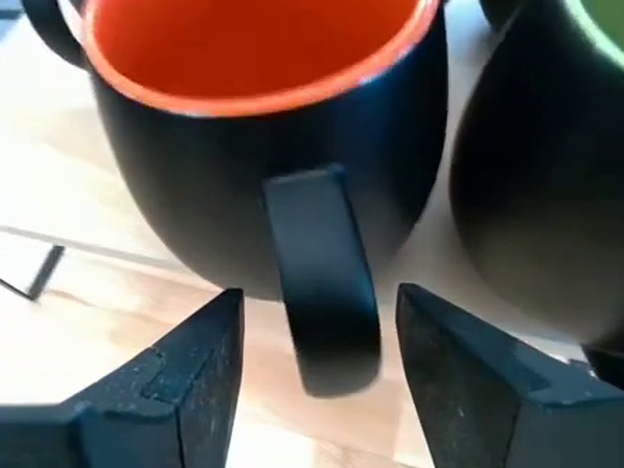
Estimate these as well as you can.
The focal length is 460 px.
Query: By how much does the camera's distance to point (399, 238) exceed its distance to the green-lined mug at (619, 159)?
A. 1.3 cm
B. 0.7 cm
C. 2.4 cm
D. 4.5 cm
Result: D
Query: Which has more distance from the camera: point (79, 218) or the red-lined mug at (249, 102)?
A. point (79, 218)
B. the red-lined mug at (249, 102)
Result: A
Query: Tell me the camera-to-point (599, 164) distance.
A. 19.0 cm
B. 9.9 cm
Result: B
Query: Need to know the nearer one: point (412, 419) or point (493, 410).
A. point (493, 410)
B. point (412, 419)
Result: A
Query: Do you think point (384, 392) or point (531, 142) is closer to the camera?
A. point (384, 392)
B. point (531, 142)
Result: B
